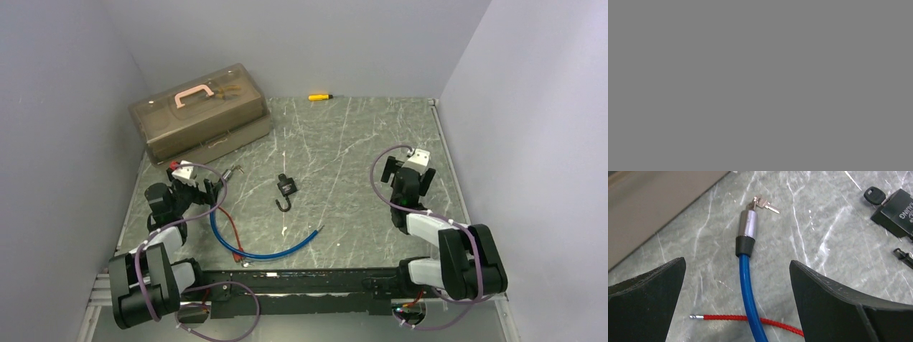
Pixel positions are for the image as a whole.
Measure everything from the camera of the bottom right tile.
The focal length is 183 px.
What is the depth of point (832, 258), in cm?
23.8
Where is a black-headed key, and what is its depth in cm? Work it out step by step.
Position in the image: (872, 195)
Opposite edges: (866, 189), (882, 201)
Apparent size = sqrt((882 - 866)^2 + (201 - 189)^2) = 20 px
True size ≈ 2.7 cm
Depth = focal length * true size / apparent size = 183 * 2.7 / 20 = 24.7 cm
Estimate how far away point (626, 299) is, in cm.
7.6
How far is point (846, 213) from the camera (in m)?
0.269
